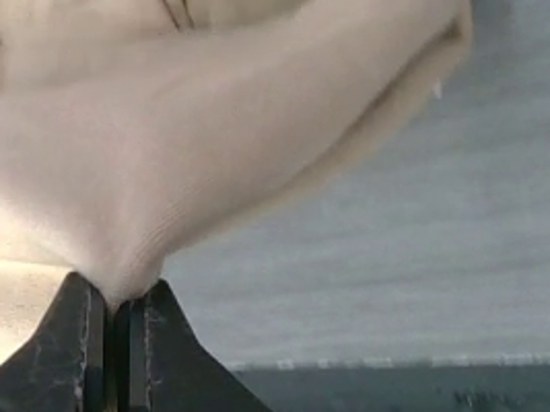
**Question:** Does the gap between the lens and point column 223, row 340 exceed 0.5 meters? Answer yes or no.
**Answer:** no

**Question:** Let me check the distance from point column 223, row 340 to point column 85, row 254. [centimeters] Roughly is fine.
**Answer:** 21 centimeters

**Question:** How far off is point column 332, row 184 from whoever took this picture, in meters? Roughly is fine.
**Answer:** 0.29 meters

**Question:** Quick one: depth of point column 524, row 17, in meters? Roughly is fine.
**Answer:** 0.25 meters

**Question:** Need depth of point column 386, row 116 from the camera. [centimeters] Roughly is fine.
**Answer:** 22 centimeters

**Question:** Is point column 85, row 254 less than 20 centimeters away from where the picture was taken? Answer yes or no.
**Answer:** yes

